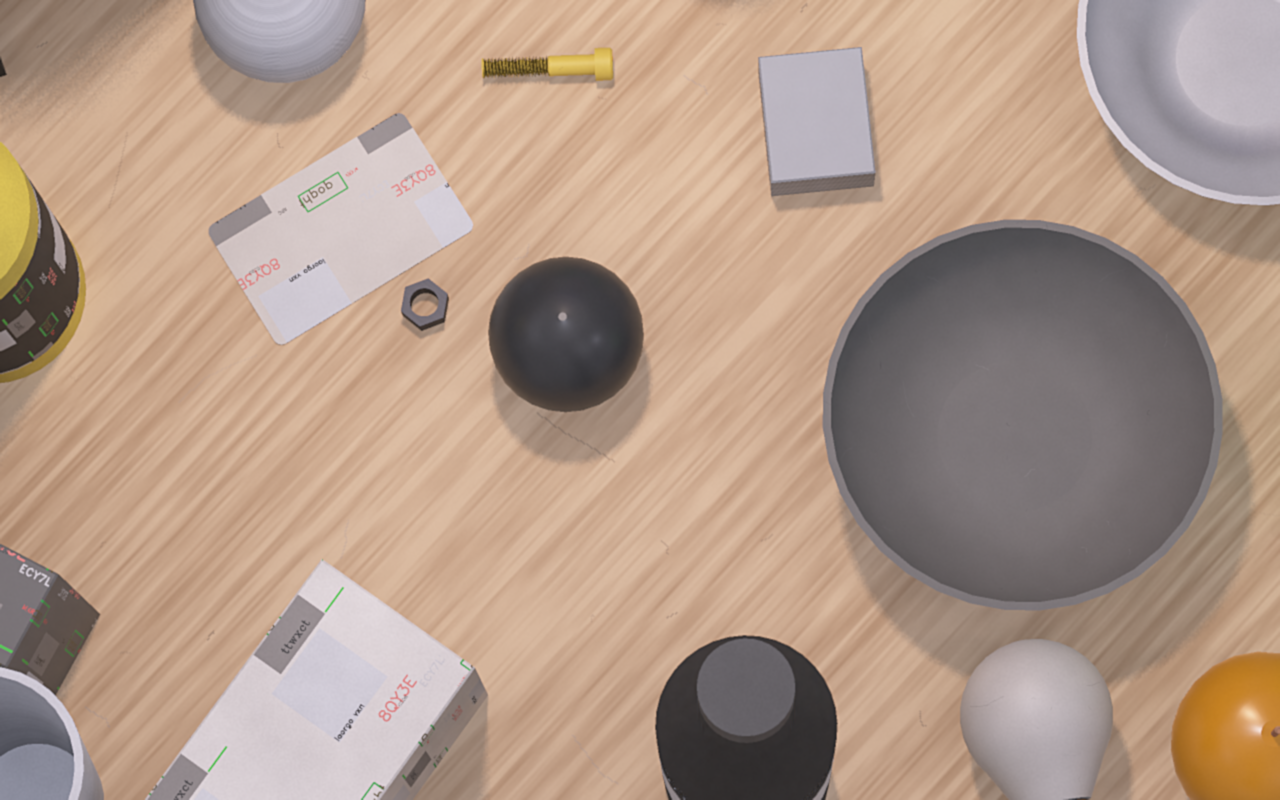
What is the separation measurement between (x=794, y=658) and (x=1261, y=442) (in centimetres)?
25.0

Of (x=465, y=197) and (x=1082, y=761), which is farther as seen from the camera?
(x=465, y=197)

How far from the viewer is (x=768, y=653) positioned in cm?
121.9

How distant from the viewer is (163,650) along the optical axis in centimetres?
145.8

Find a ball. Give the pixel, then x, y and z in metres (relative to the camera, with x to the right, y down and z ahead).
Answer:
(566,334), at (-0.026, -0.023, 1.421)

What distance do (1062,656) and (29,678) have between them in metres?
0.36

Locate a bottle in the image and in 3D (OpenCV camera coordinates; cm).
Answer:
(746, 724), at (3.2, 9.9, 121.5)

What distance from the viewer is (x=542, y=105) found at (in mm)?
1497

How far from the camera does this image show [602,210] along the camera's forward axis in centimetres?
148.8

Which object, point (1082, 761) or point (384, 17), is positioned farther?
point (384, 17)

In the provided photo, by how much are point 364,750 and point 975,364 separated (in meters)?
0.27

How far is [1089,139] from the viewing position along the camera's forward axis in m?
1.49

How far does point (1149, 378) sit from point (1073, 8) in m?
0.15

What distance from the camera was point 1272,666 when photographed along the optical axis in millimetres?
1395

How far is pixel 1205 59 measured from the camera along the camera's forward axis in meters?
1.49

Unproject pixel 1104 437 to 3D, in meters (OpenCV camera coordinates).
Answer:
(0.170, 0.014, 1.460)

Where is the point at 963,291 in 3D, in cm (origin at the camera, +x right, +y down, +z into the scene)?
(11.9, -4.0, 145.9)

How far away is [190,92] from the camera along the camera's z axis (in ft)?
4.93
